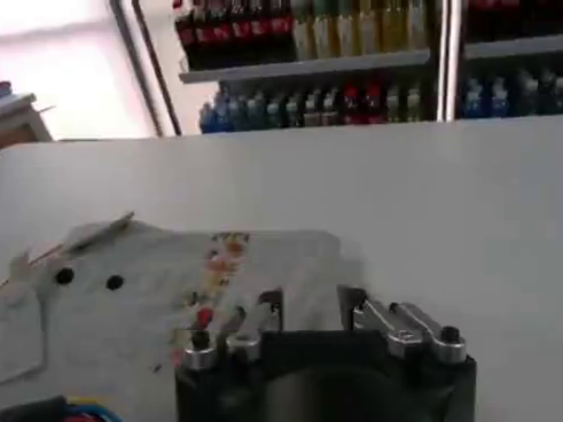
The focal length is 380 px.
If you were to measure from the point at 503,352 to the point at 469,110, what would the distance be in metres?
1.113

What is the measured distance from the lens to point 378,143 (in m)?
0.504

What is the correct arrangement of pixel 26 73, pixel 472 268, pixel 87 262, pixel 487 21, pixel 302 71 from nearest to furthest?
1. pixel 472 268
2. pixel 87 262
3. pixel 487 21
4. pixel 302 71
5. pixel 26 73

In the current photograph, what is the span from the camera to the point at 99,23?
2.184m

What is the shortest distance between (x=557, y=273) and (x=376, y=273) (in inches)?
5.31

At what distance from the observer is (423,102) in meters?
1.274

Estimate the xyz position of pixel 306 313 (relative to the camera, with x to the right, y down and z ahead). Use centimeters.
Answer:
(1.9, 7.5, 27.5)

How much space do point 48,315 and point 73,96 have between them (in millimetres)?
2605

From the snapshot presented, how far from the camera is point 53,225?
0.474 m

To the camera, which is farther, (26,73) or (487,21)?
(26,73)

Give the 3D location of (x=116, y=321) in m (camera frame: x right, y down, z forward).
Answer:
(-0.131, 0.088, 0.307)

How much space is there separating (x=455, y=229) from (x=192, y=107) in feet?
6.996

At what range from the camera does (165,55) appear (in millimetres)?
2138

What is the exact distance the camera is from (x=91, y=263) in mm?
374

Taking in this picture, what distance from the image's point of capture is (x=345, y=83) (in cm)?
144.1

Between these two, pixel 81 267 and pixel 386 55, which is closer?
pixel 81 267

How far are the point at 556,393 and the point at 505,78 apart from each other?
51.69 inches

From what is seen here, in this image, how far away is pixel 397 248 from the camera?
0.327 meters

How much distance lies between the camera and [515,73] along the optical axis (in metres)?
1.205

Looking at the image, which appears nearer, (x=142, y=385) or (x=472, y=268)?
(x=142, y=385)

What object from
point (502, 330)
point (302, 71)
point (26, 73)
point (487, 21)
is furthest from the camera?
point (26, 73)

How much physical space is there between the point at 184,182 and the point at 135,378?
0.294 meters

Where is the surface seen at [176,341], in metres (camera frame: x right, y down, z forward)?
(-0.077, 0.095, 0.279)
